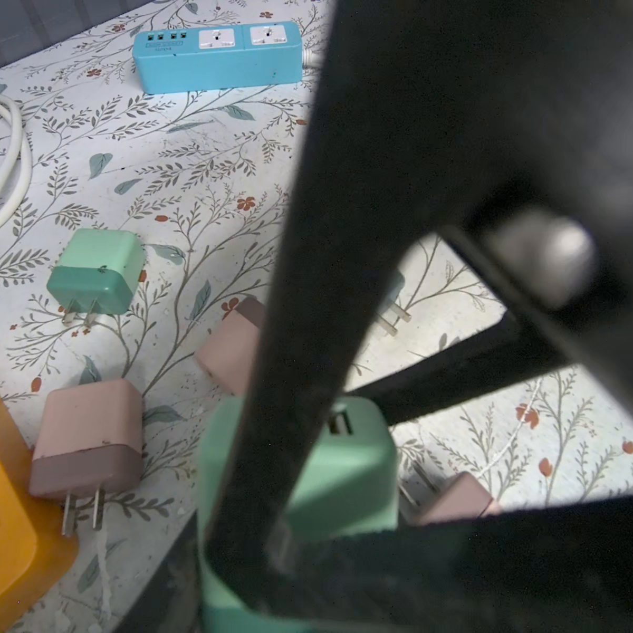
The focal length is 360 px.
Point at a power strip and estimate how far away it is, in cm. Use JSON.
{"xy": [233, 56], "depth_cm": 33.6}
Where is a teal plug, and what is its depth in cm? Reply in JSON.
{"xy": [96, 273], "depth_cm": 20.9}
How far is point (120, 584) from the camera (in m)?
0.158
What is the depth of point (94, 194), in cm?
28.1
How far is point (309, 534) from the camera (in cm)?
6.8
